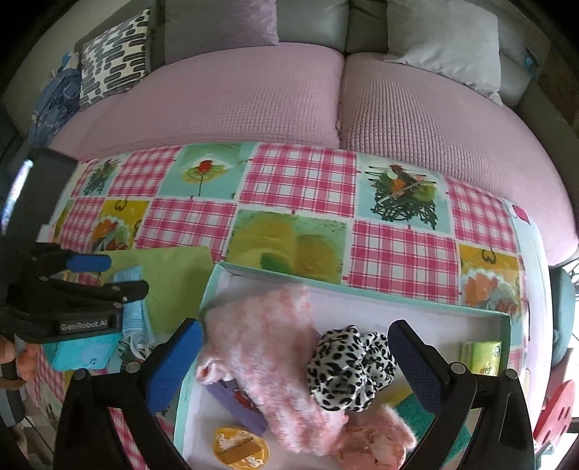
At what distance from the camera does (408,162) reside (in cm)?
26.5

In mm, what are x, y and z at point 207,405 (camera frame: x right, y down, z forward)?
(-78, 137, 158)

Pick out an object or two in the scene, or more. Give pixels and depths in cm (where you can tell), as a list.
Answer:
- green pack (480,356)
- pink sofa (253,98): 31.1 cm
- fluffy pink sock (275,340): 13.0 cm
- leopard-print scrunchie (347,365): 10.8 cm
- purple card (235,405): 14.8 cm

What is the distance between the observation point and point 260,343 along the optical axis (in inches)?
4.97

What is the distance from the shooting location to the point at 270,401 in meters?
0.122

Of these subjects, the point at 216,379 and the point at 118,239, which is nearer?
the point at 216,379

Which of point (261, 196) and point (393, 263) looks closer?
point (393, 263)

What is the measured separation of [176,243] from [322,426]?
0.724ft

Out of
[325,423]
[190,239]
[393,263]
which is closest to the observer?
[325,423]

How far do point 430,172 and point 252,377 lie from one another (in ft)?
0.961

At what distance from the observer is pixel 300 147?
0.826 ft

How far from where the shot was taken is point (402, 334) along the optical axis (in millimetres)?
90

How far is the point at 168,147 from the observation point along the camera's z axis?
0.274 meters

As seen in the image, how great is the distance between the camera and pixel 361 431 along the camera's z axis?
124 millimetres

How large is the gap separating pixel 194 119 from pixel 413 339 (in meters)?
0.416

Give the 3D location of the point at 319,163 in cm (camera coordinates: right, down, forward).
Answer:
(3.0, -10.5, 23.9)

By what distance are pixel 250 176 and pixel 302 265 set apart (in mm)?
119

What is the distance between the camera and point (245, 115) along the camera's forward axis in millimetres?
297
